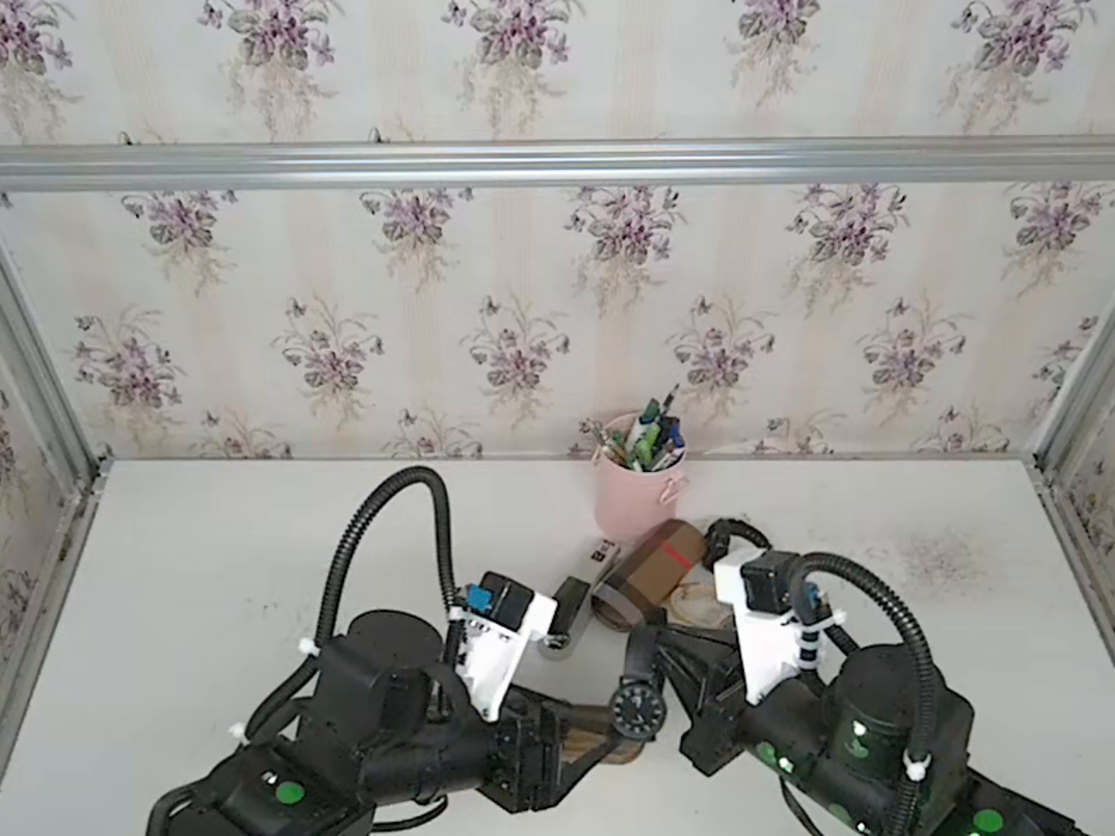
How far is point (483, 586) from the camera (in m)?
0.673
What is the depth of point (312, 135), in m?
0.963
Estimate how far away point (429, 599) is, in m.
0.657
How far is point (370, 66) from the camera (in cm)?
92.1
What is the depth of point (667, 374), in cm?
117.2
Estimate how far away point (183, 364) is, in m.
1.152
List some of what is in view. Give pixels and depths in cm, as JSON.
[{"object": "pens in bucket", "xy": [655, 440], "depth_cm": 107.0}, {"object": "pink pen bucket", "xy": [631, 503], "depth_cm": 108.7}]
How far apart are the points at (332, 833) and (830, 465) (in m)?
0.875
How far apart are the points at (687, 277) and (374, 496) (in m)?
0.632
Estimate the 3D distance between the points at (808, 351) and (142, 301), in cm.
72.8
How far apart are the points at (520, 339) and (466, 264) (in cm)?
11.0
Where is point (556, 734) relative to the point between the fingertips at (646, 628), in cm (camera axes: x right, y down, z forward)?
-6.4, 6.2, -6.6
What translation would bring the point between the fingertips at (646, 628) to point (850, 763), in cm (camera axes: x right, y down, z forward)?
9.8, 6.5, -14.7
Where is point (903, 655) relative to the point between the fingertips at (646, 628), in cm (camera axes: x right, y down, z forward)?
12.6, 0.4, -15.2
